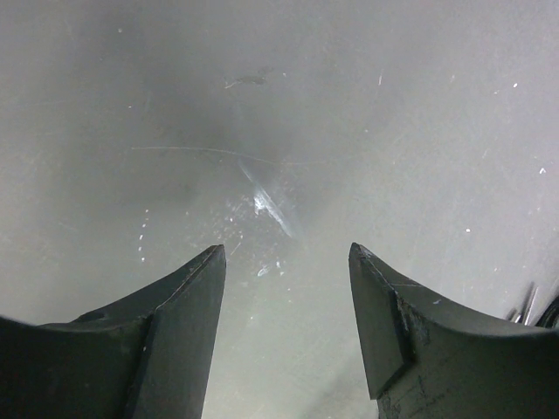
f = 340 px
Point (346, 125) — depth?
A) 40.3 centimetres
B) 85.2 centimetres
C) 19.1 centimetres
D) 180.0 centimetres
C
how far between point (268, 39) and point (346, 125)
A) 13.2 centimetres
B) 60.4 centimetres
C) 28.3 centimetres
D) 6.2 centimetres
D
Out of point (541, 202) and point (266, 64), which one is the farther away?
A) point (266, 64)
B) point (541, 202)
B
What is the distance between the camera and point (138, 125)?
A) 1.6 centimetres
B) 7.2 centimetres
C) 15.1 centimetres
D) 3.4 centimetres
C
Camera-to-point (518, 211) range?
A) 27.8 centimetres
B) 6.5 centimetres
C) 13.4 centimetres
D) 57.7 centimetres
A
